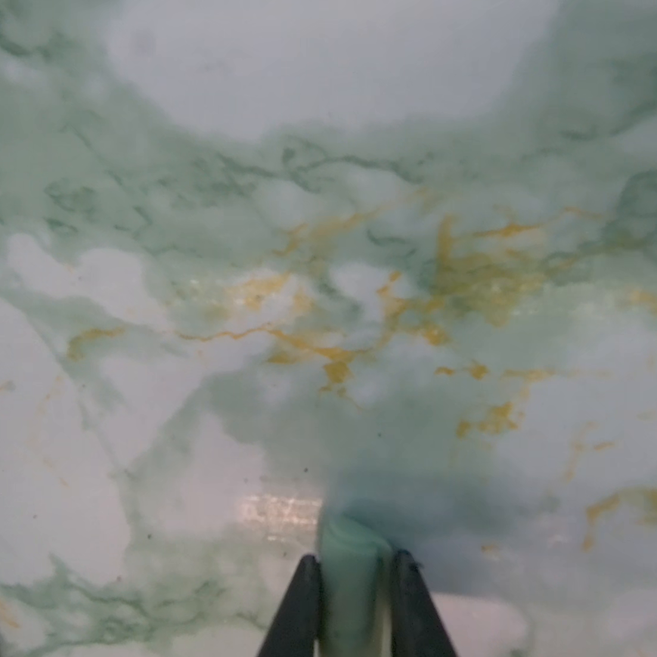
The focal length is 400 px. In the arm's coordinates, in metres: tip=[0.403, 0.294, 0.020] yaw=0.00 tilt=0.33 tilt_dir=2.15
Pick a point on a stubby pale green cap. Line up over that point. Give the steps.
Stubby pale green cap: pixel (350, 619)
Spot straight below the gripper: (347, 574)
Error right in the image ≈ 0.003 m
Error up in the image ≈ -0.003 m
Image right, in the arm's axes = (cos(yaw), sin(yaw)) = (cos(0.00), sin(0.00)) = (1.000, 0.000)
Image up, in the arm's axes = (-sin(yaw), cos(yaw)) = (0.000, 1.000)
Move = error right × image right + error up × image up = 0.003 × (1.000, 0.000) + (-0.003) × (0.000, 1.000) = (0.003, -0.003) m
Target = tip + move = (0.403, 0.294) + (0.003, -0.003) = (0.406, 0.291) m
Distance to move = √(0.003² + (-0.003)²) = 0.004 m
Already lined up (within 0.02 m)? 0.004 < 0.02, so yes
